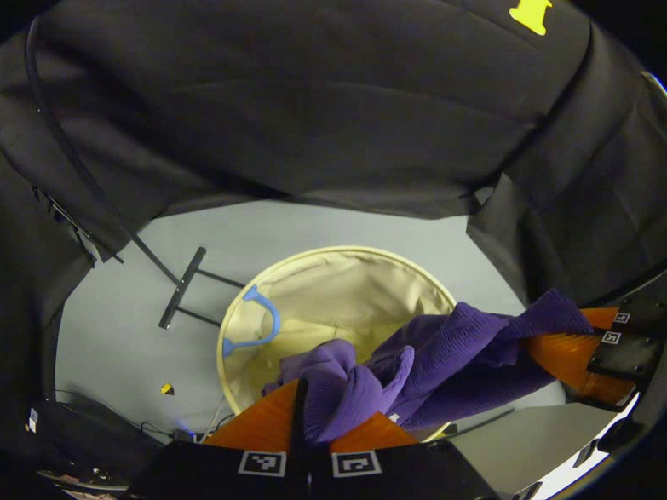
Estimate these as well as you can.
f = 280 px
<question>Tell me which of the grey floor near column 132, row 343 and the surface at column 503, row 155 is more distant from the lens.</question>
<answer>the surface at column 503, row 155</answer>
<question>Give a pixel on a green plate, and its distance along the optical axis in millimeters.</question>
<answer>I'd need a view that shows the green plate, and this one doesn't.</answer>
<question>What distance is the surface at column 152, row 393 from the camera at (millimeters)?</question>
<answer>about 548 millimeters</answer>
